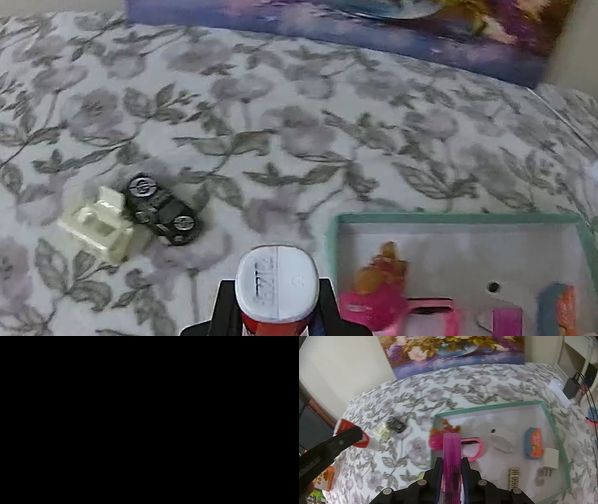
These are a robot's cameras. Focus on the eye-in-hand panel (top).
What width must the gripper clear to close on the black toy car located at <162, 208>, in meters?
0.034 m
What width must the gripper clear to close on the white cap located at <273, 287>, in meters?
0.021 m
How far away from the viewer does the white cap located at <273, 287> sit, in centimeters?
9.8 cm
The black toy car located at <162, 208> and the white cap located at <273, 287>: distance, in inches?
8.7 in
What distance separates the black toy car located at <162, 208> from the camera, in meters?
0.302 m
